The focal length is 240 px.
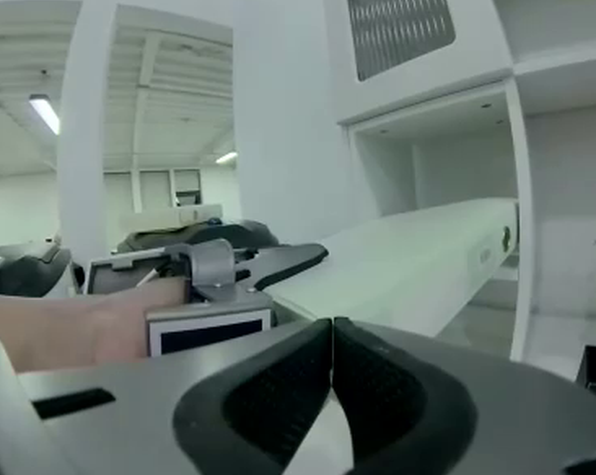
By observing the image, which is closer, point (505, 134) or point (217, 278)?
point (217, 278)

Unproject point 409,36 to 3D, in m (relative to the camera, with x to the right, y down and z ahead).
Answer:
(0.155, -0.289, 0.259)

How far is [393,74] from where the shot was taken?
293mm

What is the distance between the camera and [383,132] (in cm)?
39.6

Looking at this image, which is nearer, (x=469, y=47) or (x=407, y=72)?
(x=469, y=47)

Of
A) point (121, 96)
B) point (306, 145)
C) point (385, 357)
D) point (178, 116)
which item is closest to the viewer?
point (385, 357)

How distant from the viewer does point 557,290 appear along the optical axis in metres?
0.333

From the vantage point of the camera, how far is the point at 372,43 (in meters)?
0.310

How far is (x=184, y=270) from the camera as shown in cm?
14.8

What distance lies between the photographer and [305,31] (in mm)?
758

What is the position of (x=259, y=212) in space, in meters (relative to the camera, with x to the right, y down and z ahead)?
(-0.198, -0.127, 1.267)

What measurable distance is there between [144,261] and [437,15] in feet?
1.407

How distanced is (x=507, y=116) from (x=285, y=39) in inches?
38.09

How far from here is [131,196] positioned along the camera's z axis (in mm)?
4985

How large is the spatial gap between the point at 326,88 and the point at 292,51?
0.311 metres

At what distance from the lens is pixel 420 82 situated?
0.861 feet

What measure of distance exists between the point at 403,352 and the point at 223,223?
681mm

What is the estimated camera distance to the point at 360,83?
1.125 feet

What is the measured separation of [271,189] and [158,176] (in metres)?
5.269

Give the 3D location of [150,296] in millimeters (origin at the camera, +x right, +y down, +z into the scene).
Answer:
(-74, 31, 119)

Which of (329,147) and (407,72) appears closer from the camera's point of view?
(407,72)

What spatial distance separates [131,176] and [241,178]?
4920 mm

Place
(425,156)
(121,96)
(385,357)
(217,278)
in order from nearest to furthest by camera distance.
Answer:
(385,357) → (217,278) → (425,156) → (121,96)
